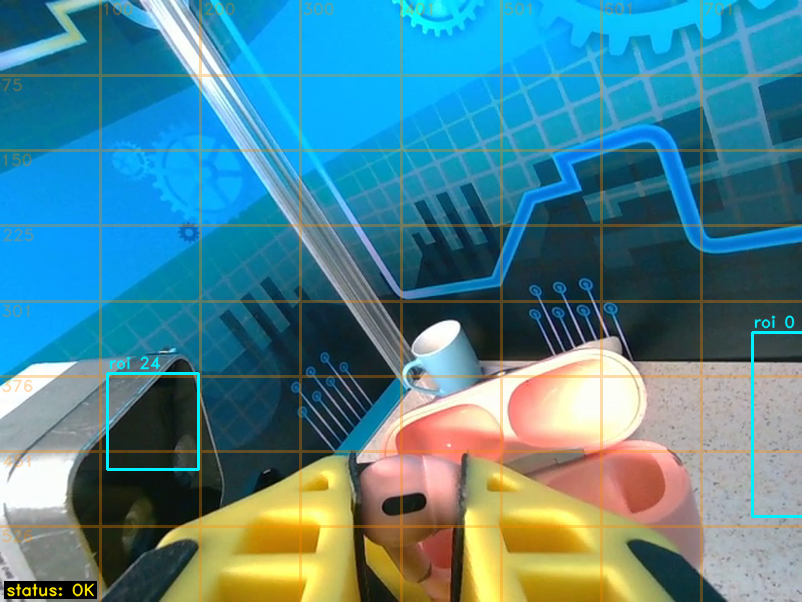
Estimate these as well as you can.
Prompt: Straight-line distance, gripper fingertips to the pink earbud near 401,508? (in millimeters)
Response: Approx. 14 mm.

